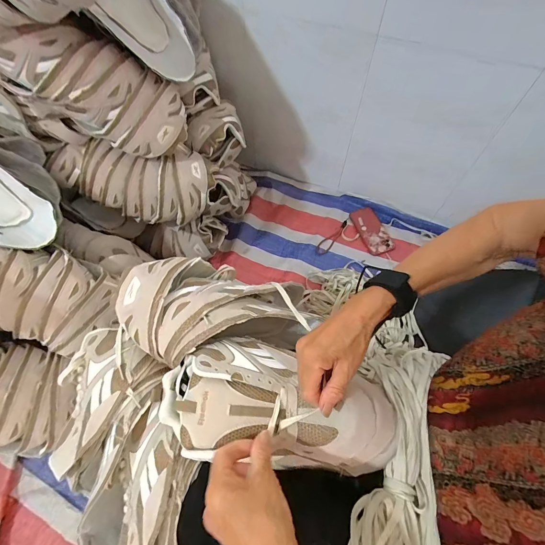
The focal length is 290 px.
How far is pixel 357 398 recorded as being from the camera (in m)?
0.32

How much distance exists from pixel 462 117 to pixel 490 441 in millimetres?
621

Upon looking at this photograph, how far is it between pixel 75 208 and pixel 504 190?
104.3 cm

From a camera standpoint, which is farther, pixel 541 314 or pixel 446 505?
pixel 446 505

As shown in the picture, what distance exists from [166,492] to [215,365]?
182 mm

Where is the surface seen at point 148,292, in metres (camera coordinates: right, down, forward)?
(-0.168, 0.028, 0.396)

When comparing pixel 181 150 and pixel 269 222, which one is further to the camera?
pixel 269 222

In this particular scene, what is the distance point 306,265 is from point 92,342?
1.791ft

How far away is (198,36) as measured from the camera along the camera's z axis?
1.775ft

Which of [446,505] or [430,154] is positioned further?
[430,154]

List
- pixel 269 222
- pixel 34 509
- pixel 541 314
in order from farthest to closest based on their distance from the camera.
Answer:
pixel 269 222, pixel 34 509, pixel 541 314

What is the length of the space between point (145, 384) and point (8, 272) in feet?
1.03

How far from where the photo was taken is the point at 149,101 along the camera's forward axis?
1.700 feet

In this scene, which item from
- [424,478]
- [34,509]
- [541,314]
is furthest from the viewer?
[34,509]

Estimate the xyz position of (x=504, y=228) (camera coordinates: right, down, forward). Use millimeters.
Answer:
(243, -46, 307)

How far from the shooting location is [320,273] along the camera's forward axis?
812 millimetres

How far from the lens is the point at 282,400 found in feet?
1.09

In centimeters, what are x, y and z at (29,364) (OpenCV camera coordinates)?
(-42.8, 16.2, 51.7)

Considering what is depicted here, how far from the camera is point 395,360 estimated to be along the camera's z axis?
434mm

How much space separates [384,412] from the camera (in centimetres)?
33.5

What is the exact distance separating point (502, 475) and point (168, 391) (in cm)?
34.2

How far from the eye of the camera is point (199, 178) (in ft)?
2.04

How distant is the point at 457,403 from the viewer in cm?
30.4
